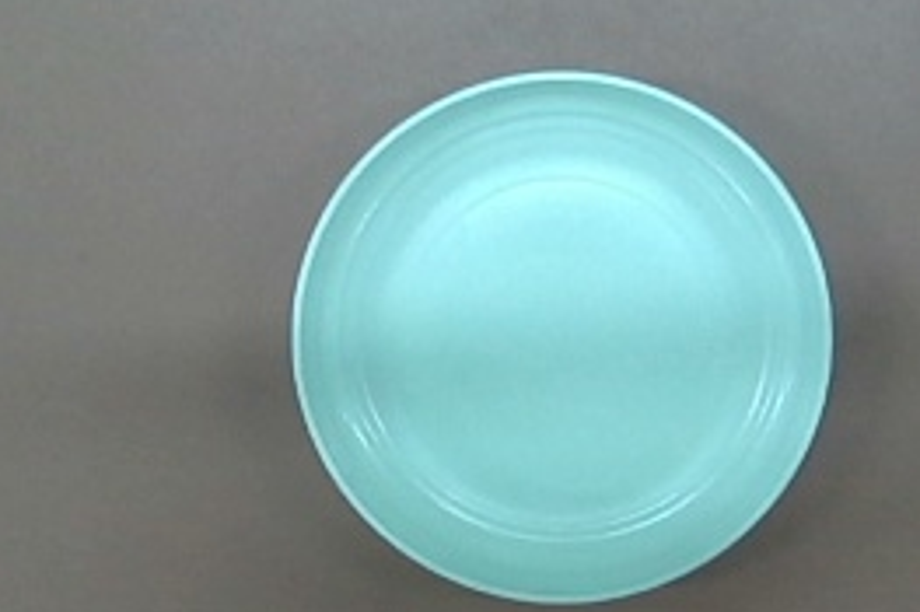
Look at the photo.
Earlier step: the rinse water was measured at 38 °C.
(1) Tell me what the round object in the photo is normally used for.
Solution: Serving or eating food
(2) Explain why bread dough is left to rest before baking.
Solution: Resting gives the yeast time to produce gas, which makes the dough rise.
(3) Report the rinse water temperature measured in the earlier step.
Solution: The rinse water was measured at 38 °C.
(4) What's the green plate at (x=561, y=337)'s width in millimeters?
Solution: 198 millimetres
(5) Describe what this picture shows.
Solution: A round, glossy turquoise plate with a raised rim sits on a plain grey-brown surface.
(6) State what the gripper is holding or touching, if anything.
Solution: No gripper is visible in the photo, and nothing is seen being held or touched.
